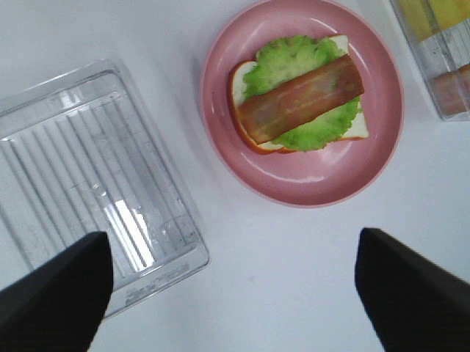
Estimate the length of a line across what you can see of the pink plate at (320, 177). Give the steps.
True size: about 20.2 cm
Opposite edges: (201, 103), (402, 103)
Size in pixels = 402 - 201 = 201 px
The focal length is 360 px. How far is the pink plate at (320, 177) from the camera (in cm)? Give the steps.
Distance = focal length * true size / size in pixels = 360 * 20.2 / 201 = 36.2 cm
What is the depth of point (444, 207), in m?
0.412
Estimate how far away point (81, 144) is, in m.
0.343
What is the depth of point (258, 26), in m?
0.362
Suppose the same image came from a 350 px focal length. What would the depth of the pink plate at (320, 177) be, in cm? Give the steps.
Distance = focal length * true size / size in pixels = 350 * 20.2 / 201 = 35.2 cm
